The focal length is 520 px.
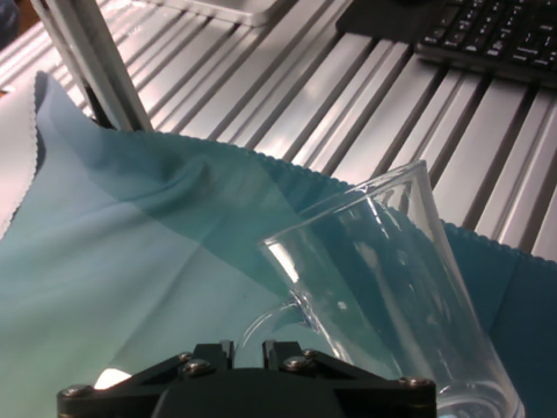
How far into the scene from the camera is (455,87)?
19.34 inches

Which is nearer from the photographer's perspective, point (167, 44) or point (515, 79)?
point (515, 79)

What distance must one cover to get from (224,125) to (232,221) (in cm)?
11.9

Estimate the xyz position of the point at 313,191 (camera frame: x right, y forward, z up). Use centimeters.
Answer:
(2.9, 42.6, 1.5)

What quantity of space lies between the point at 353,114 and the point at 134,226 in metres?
0.223

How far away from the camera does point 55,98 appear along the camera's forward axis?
474mm

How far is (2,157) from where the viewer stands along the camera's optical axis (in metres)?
0.496

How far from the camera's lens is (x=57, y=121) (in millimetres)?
476

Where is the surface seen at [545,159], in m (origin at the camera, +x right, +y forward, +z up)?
(0.212, 0.428, 0.039)

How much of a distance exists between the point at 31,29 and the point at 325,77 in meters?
0.395

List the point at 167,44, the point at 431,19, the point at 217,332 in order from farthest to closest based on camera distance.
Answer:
the point at 167,44 → the point at 431,19 → the point at 217,332

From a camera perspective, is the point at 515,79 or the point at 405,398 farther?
the point at 515,79

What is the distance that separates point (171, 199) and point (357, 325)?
21.9 cm

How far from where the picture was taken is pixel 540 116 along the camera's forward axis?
0.456 meters

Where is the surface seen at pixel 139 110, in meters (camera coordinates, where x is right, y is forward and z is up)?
(-0.114, 0.427, 0.081)

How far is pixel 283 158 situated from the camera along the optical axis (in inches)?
18.34

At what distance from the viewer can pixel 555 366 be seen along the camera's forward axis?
328 mm

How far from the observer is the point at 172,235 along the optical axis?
424 mm

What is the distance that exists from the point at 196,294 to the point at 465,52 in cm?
32.6

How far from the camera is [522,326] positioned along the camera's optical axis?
0.345 m

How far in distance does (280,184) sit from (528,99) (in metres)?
0.236

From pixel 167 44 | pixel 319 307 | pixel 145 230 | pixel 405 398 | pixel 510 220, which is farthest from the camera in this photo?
pixel 167 44

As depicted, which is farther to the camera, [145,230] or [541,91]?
[541,91]
